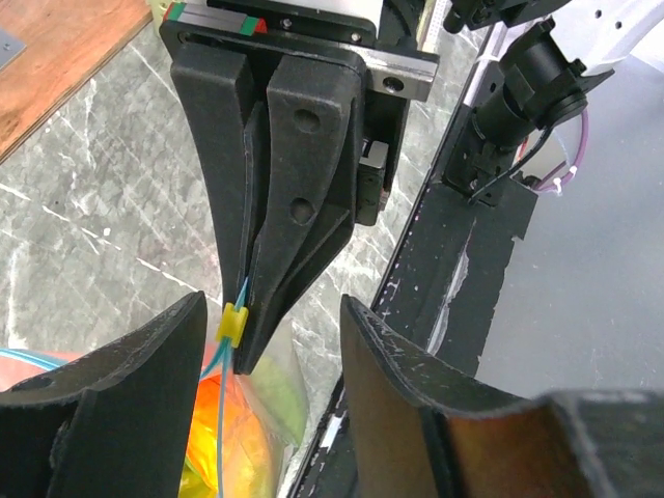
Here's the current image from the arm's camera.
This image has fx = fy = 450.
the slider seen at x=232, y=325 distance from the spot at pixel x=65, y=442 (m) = 0.103
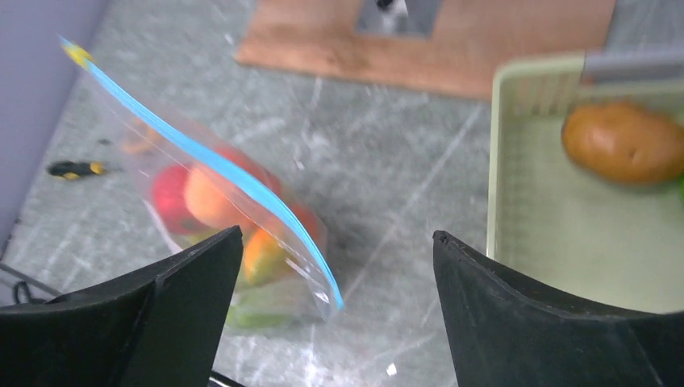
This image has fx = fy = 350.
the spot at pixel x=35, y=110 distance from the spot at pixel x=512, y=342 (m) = 0.858
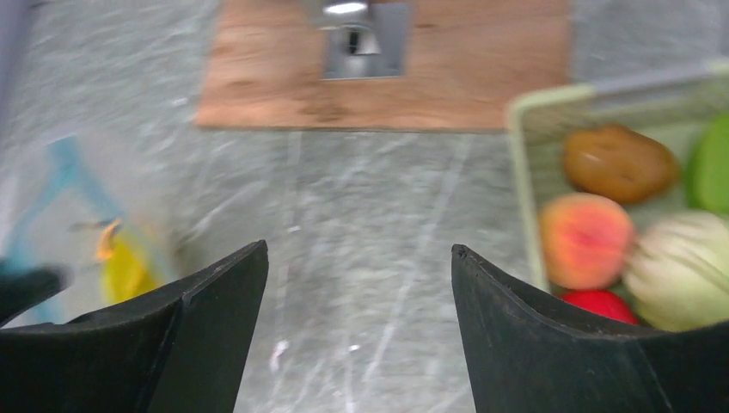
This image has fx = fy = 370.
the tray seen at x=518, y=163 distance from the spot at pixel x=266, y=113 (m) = 0.302
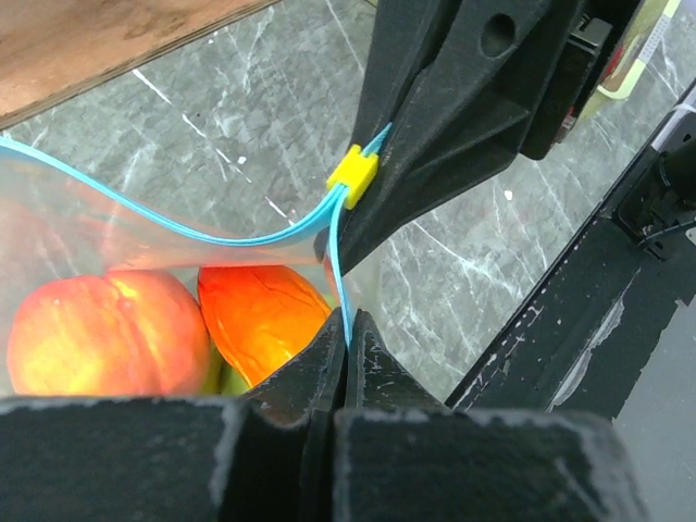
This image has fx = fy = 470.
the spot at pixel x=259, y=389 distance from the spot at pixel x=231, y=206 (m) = 0.312
